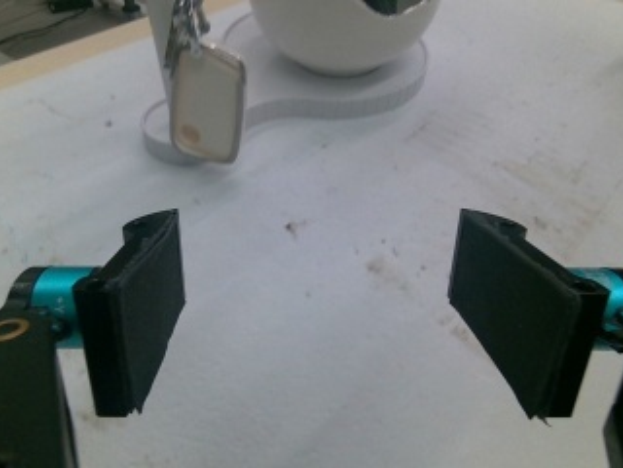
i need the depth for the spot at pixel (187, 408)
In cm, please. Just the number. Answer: 17.0
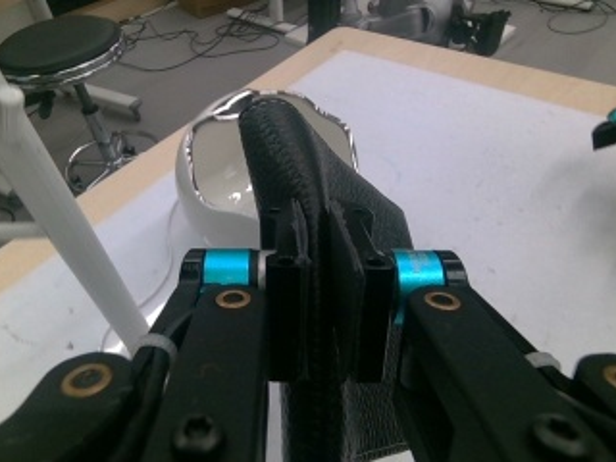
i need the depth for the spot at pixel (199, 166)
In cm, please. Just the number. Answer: 29.3
